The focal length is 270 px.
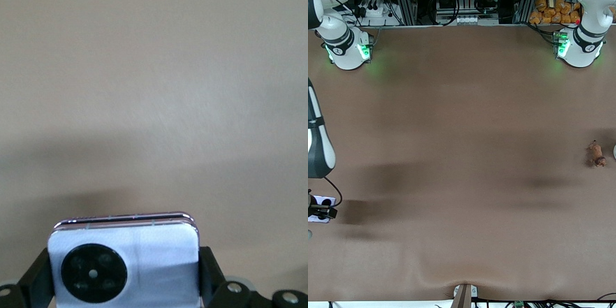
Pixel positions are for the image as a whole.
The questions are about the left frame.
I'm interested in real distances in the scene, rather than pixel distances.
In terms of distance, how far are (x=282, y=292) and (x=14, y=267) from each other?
0.250 metres

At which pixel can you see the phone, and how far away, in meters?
[124, 270], 0.129 meters

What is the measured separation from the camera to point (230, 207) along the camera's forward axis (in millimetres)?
279

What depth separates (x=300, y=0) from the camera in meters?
0.272

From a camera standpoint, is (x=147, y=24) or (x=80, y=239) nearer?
(x=80, y=239)

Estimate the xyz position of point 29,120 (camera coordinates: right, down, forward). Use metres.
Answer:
(-0.118, -0.032, 0.251)

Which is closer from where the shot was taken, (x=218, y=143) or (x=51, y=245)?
(x=51, y=245)

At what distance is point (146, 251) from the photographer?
0.427ft

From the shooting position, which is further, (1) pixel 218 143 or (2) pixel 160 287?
(1) pixel 218 143

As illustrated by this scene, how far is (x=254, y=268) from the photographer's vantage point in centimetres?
28.6

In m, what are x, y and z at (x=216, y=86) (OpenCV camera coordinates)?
(0.061, -0.066, 0.268)

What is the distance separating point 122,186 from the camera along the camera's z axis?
0.869 feet

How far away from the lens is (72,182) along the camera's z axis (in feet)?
0.851

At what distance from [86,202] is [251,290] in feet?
0.612

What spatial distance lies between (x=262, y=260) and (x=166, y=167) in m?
0.144

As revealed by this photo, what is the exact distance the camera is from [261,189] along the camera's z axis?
0.921ft

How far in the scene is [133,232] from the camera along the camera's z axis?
0.129 m

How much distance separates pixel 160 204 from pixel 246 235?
9.6 cm
